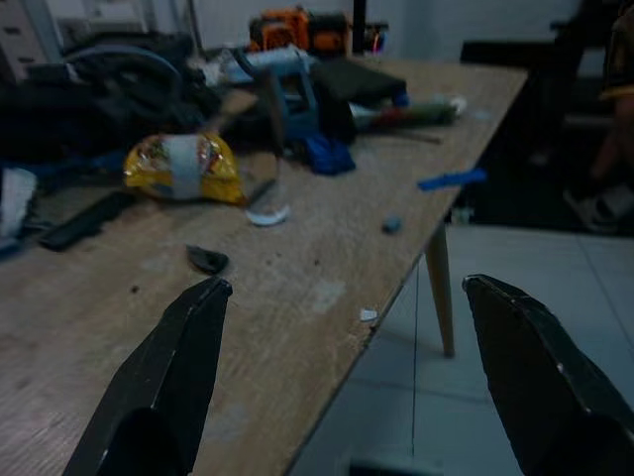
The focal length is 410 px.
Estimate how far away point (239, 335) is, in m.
0.262
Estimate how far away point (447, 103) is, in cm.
50.6
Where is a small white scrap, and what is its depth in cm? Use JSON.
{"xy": [266, 213], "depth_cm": 37.6}
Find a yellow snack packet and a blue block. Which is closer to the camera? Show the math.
Yellow snack packet: pixel (183, 166), depth ≈ 36.3 cm
Blue block: pixel (327, 156), depth ≈ 42.6 cm
Depths: 36.3 < 42.6
Answer: yellow snack packet
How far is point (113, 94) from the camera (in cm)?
38.2
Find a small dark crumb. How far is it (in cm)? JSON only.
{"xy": [207, 260], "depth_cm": 31.3}
